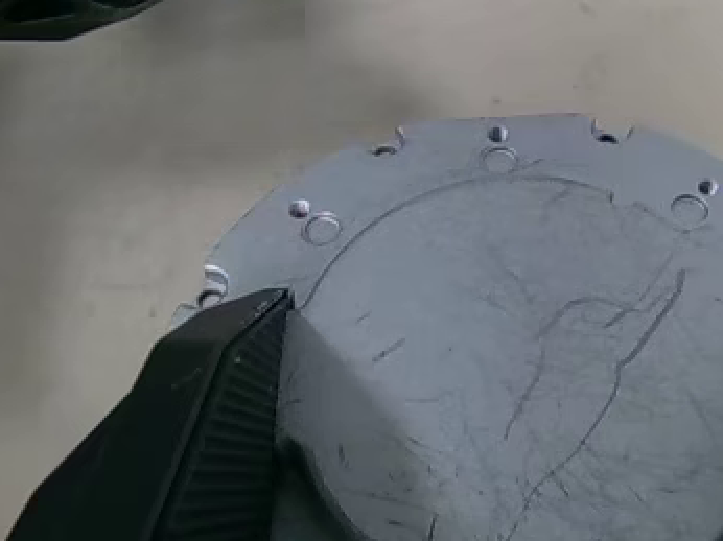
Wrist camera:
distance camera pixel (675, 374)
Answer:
approx. 92 millimeters
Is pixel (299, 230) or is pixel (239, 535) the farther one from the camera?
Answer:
pixel (299, 230)
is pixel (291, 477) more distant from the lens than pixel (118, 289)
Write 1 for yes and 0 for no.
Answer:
0
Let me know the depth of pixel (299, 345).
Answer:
approx. 100 millimeters
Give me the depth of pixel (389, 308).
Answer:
approx. 101 millimeters
